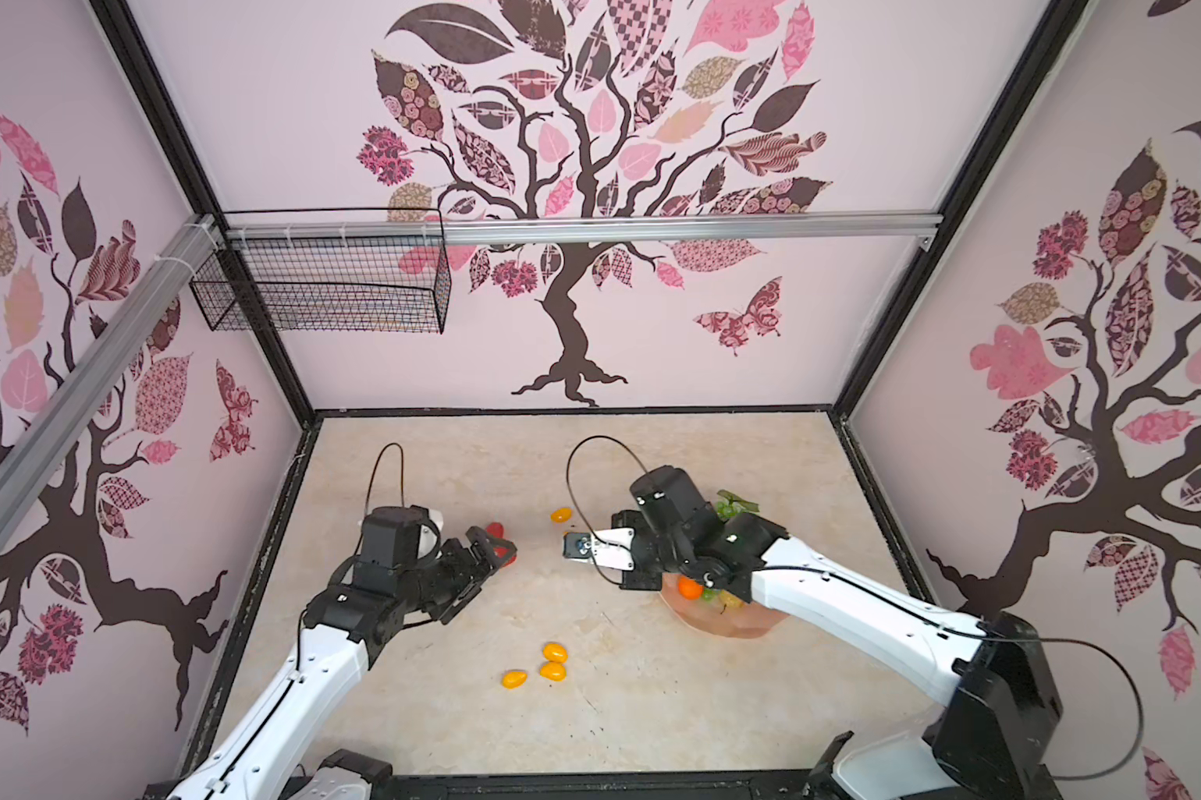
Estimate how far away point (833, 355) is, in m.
1.211
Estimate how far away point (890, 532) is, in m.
1.091
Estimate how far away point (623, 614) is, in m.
0.941
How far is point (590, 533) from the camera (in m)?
0.674
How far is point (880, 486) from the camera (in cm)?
116.5
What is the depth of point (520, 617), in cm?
93.8
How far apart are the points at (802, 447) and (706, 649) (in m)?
0.508
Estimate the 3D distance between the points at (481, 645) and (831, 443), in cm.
82.1
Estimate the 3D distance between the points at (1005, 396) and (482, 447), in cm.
88.9
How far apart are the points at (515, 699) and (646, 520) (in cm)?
39.5
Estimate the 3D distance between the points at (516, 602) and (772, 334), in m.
0.744
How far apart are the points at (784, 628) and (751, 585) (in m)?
0.367
